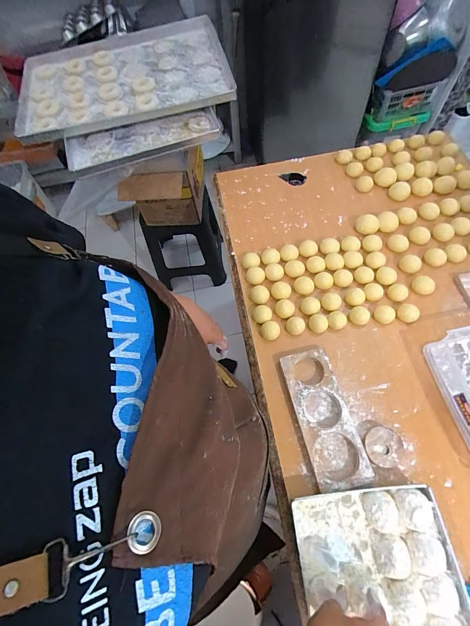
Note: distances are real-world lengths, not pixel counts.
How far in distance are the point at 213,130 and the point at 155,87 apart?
0.745 feet

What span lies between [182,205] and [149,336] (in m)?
0.93

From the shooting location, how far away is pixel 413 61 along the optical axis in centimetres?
136.8

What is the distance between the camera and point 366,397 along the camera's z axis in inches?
22.78

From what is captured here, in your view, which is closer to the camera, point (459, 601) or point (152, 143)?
point (459, 601)

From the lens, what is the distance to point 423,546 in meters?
0.45

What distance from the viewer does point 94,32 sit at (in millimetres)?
1306

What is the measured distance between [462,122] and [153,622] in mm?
2394

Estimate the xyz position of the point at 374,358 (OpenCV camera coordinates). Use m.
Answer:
(0.288, 0.094, 0.612)

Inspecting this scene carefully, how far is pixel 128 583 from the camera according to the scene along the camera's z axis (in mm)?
159

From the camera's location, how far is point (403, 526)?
0.47 m

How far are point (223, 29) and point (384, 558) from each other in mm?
1955

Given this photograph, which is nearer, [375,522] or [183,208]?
[375,522]

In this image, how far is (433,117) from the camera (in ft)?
5.23

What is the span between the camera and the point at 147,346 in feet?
0.76

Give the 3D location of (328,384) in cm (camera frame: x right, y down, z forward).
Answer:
(18.1, 13.9, 57.5)

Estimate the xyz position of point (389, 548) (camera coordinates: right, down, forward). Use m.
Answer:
(0.232, 0.354, 0.444)

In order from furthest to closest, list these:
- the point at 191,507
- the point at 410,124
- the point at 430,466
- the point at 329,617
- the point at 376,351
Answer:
the point at 410,124, the point at 376,351, the point at 430,466, the point at 329,617, the point at 191,507

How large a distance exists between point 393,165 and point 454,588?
923 mm

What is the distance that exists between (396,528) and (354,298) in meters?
0.42

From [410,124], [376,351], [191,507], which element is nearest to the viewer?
[191,507]

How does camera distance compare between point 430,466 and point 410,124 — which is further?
point 410,124

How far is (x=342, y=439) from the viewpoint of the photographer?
1.794 feet
